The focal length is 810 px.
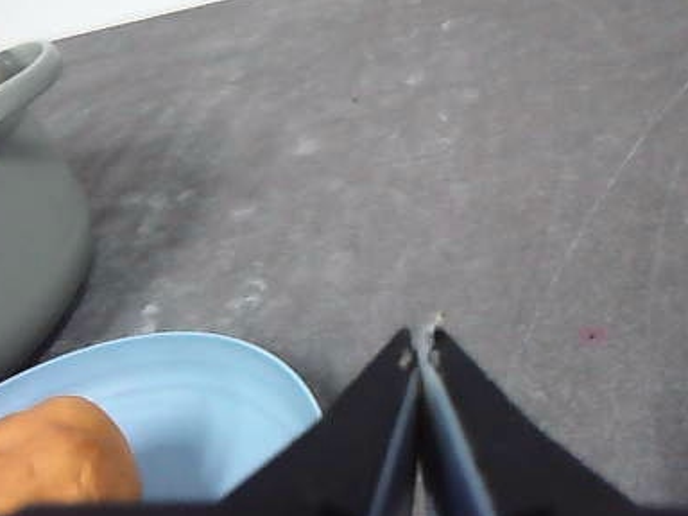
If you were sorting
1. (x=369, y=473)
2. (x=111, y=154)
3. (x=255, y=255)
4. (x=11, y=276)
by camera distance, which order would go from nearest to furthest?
(x=369, y=473)
(x=11, y=276)
(x=255, y=255)
(x=111, y=154)

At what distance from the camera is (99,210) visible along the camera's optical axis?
1.632 ft

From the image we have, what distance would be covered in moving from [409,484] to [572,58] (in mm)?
394

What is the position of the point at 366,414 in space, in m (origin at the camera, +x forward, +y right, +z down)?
(0.099, 0.003, 0.019)

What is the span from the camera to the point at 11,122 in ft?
1.179

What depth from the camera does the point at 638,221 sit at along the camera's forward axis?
32.8cm

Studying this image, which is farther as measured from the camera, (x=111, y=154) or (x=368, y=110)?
(x=111, y=154)

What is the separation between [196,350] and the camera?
1.073 feet

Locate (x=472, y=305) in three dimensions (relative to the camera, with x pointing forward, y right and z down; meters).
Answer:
(0.324, 0.051, 0.019)

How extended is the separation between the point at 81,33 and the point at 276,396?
2.110 feet

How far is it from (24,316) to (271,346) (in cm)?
10.6

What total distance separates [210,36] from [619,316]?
50.6 cm

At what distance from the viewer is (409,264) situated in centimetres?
35.8

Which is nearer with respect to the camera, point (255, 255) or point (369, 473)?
point (369, 473)

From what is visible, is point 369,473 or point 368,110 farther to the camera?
point 368,110

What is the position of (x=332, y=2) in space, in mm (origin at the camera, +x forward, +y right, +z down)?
(676, -10, -217)

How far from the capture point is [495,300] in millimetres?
321

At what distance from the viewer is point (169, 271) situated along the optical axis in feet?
1.375

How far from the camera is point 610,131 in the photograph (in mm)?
387

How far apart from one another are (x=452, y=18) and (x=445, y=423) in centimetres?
50.9

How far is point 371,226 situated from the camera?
39.1 centimetres

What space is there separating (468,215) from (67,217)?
0.187 m

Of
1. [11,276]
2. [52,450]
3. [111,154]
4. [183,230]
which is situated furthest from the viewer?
[111,154]
